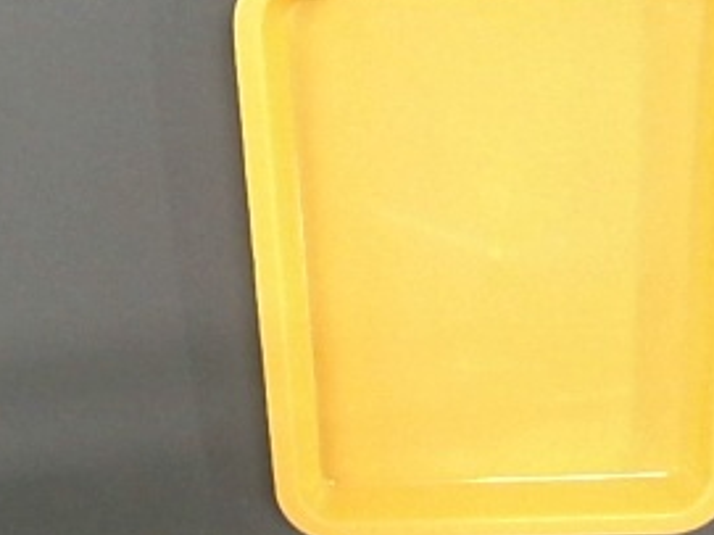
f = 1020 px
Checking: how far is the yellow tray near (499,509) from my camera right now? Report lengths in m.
Roughly 0.605 m.
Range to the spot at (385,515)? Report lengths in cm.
Depth: 60.8 cm.
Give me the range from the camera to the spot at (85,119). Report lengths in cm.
The depth is 57.1 cm.
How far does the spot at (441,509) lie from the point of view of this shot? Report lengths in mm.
That's 608 mm.
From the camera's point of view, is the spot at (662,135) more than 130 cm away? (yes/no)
no
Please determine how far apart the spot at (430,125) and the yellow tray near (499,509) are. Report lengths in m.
The distance is about 0.230 m.
